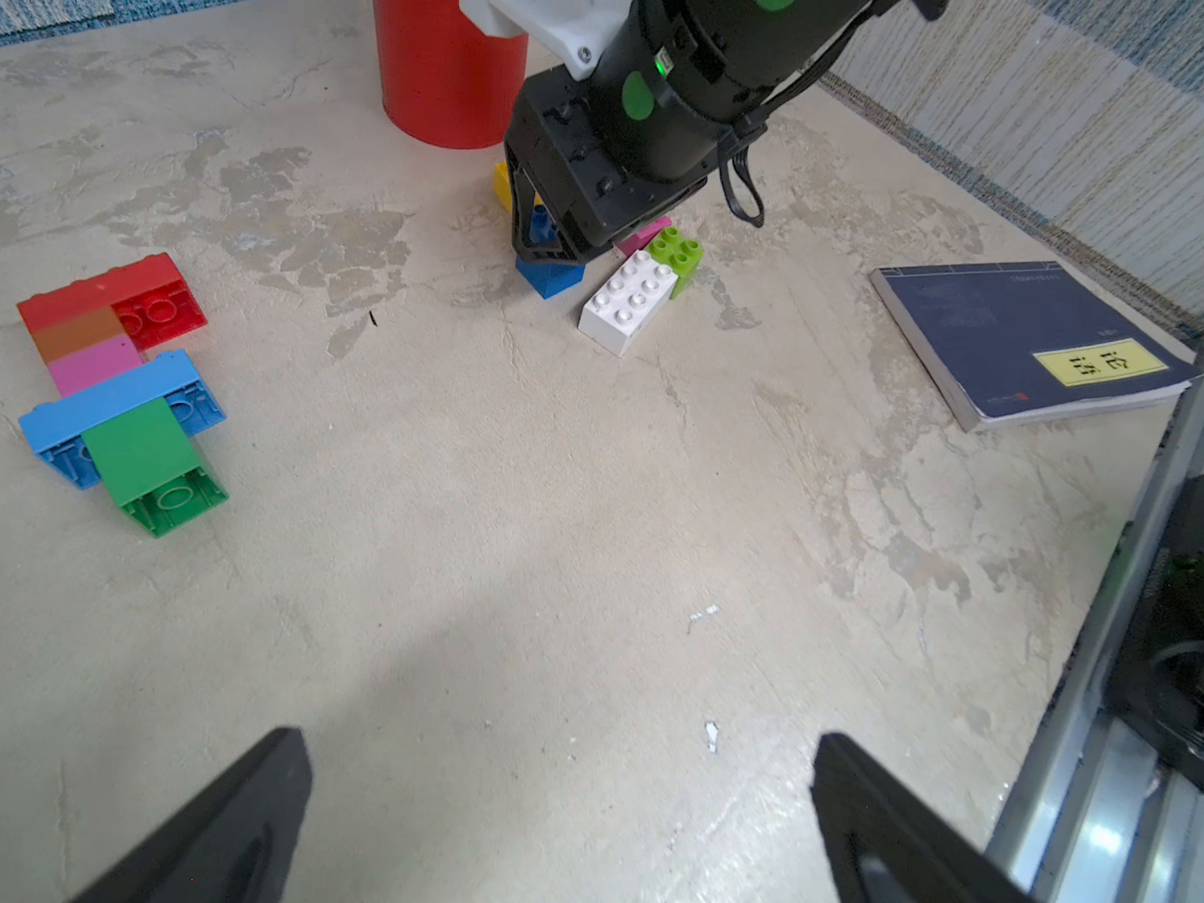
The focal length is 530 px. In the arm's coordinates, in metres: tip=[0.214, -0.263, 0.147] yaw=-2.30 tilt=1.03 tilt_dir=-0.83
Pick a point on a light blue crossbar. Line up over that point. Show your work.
Light blue crossbar: at (122, 401)
Where the gripper would land: (515, 784)
Gap right in the image ~ -0.171 m
Gap up in the image ~ 0.129 m
Image right, in the arm's axes = (cos(yaw), sin(yaw)) = (cos(-2.30), sin(-2.30)) = (-0.666, -0.746)
Image up, in the arm's axes = (-sin(yaw), cos(yaw)) = (0.746, -0.666)
Move = gap right * image right + gap up * image up = -0.171 * (-0.666, -0.746) + 0.129 * (0.746, -0.666) = (0.210, 0.042) m
Target = tip + move = (0.214, -0.263) + (0.210, 0.042) = (0.424, -0.221) m
Length of the move = sqrt(0.210**2 + 0.042**2) = 0.214 m
Lined up already (within 0.02 m)? 0.214 >= 0.02, so no
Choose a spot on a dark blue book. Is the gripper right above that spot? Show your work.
Dark blue book: at (1021, 344)
Where the gripper would land: (515, 784)
Gap right in the image ~ 0.342 m
Gap up in the image ~ 0.248 m
Image right, in the arm's axes = (cos(yaw), sin(yaw)) = (cos(-2.30), sin(-2.30)) = (-0.666, -0.746)
Image up, in the arm's axes = (-sin(yaw), cos(yaw)) = (0.746, -0.666)
Move = gap right * image right + gap up * image up = 0.342 * (-0.666, -0.746) + 0.248 * (0.746, -0.666) = (-0.043, -0.420) m
Target = tip + move = (0.214, -0.263) + (-0.043, -0.420) = (0.171, -0.683) m
Length of the move = sqrt((-0.043)**2 + (-0.420)**2) = 0.422 m
Lined up (within 0.02 m)? 0.422 >= 0.02, so no
